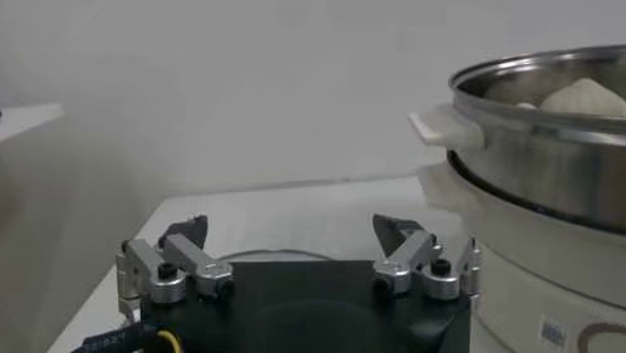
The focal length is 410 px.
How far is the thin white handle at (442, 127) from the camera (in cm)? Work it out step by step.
True span ≈ 5.3 cm
Edge pixels: (413, 127), (479, 127)
Span in the image = 479 − 413 = 66 px
Depth = focal length × true span ÷ span in the image = 410 × 5.3 ÷ 66 = 32.9 cm
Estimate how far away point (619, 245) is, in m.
0.249
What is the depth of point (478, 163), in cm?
33.4
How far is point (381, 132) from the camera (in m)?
0.705
